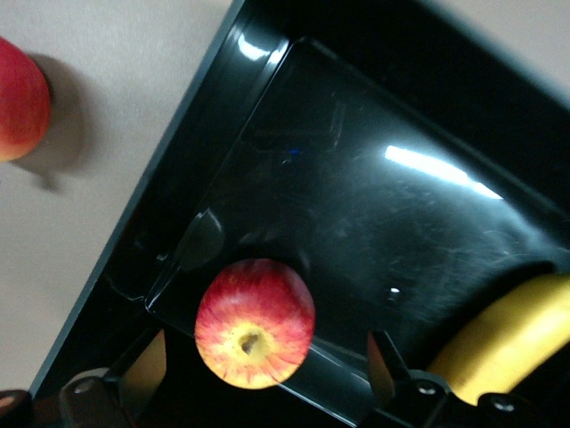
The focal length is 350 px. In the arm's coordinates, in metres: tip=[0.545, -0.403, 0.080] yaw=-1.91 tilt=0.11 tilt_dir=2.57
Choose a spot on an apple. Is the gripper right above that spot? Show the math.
Apple: pixel (255, 323)
Where the gripper would land: (269, 328)
Error right in the image ≈ -0.007 m
Error up in the image ≈ 0.003 m
Image right, in the arm's axes = (cos(yaw), sin(yaw)) = (cos(-1.91), sin(-1.91)) = (-0.333, -0.943)
Image up, in the arm's axes = (-sin(yaw), cos(yaw)) = (0.943, -0.333)
Move = error right · image right + error up · image up = -0.007 · (-0.333, -0.943) + 0.003 · (0.943, -0.333) = (0.005, 0.006) m
New position = tip + move = (0.545, -0.403) + (0.005, 0.006) = (0.550, -0.397) m
Length of the move = √(0.005² + 0.006²) = 0.008 m
Lined up (within 0.02 m)? 0.008 < 0.02, so yes
